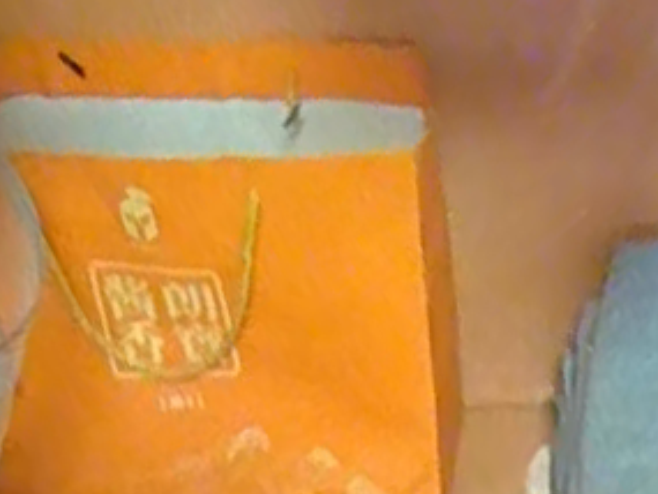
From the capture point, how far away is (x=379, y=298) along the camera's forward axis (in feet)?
2.736

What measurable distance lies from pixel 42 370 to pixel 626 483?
0.376 metres

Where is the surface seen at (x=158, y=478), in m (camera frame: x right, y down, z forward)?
(-0.115, 0.156, 0.926)

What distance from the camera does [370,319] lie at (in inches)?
33.13

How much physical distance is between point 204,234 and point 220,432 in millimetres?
157

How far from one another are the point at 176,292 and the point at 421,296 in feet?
0.489

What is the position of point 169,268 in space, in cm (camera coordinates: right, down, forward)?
(-9.5, 1.4, 83.6)

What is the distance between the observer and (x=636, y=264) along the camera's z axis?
3.000 feet

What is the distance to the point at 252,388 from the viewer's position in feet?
2.917

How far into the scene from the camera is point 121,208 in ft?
2.656

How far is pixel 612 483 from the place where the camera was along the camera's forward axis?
2.571 feet

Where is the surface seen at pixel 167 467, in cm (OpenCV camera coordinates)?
(-10.8, 14.8, 92.4)

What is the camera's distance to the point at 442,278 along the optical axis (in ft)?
2.730

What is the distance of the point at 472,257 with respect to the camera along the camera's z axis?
39.66 inches

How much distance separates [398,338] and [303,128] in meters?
0.156

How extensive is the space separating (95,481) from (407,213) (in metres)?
0.297

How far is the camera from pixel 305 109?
899mm

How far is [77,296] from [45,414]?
10.0cm

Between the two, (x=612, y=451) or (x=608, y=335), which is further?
(x=608, y=335)

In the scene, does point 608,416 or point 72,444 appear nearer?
point 608,416

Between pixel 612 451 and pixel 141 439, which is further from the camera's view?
pixel 141 439
